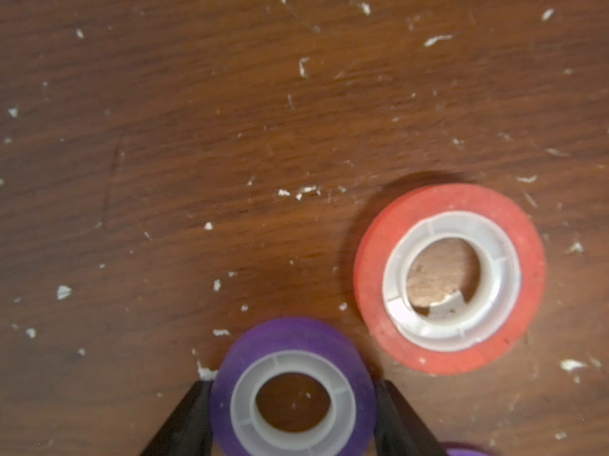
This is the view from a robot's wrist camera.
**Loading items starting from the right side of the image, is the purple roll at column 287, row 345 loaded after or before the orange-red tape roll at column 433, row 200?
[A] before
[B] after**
B

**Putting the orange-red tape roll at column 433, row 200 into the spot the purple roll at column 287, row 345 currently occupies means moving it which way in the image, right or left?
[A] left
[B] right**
A

